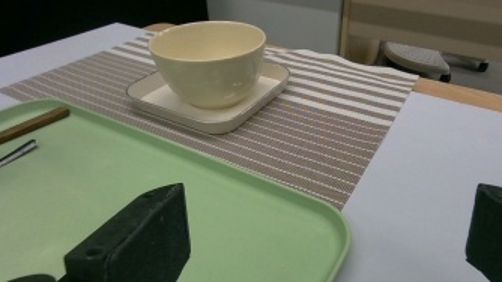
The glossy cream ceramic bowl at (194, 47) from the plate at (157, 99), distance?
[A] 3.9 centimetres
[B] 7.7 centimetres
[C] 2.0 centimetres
[B]
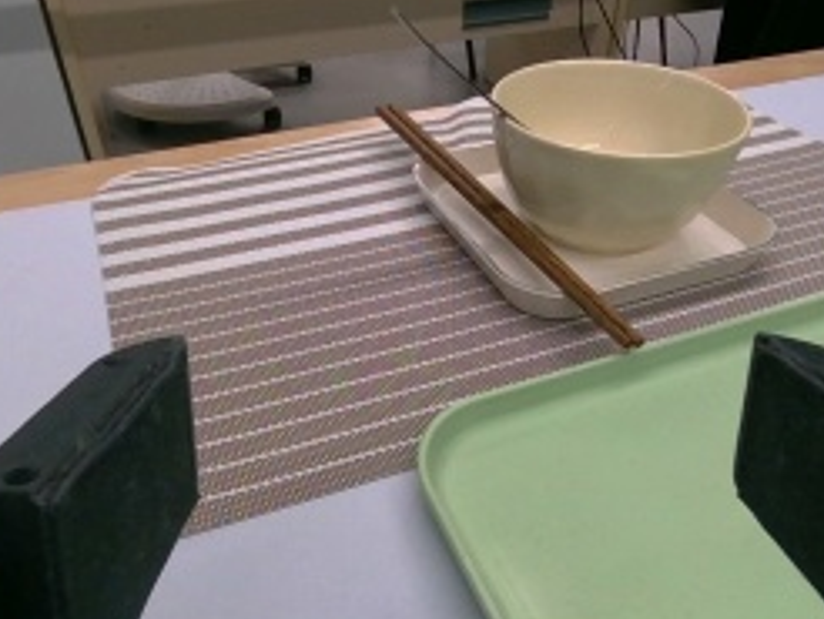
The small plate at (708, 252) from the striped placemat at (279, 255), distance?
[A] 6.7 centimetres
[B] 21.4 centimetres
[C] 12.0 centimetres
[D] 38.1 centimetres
[B]
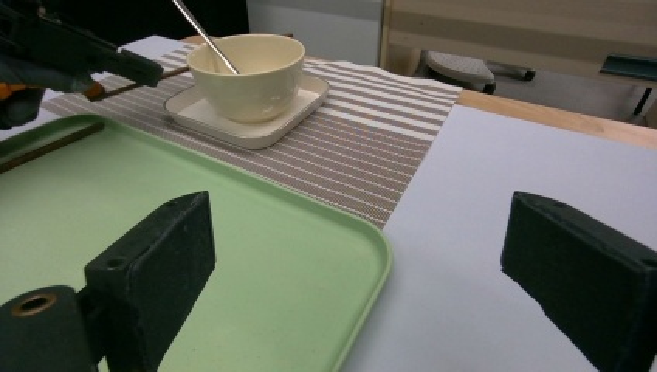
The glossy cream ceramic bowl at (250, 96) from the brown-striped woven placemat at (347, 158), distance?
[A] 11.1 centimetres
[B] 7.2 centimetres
[A]
